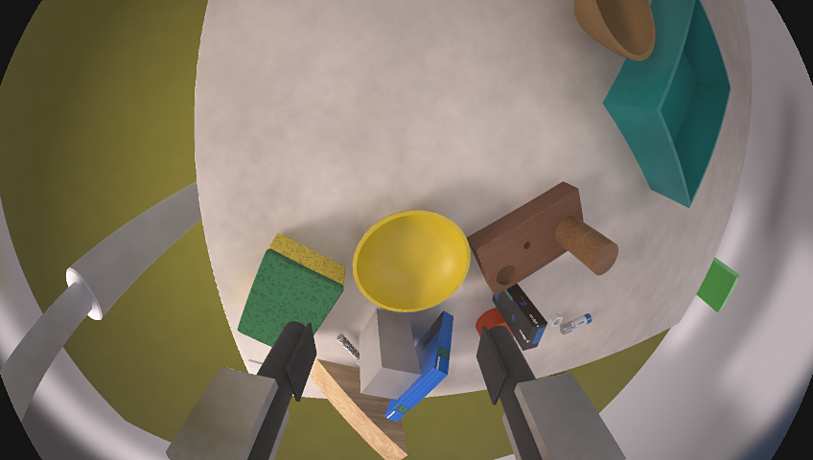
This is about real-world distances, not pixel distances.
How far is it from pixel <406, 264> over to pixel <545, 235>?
Approximately 12 cm.
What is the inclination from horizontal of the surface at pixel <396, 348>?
Approximately 90 degrees.
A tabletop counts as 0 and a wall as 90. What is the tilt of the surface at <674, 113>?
Approximately 0 degrees.
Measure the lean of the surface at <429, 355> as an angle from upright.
Approximately 22 degrees.
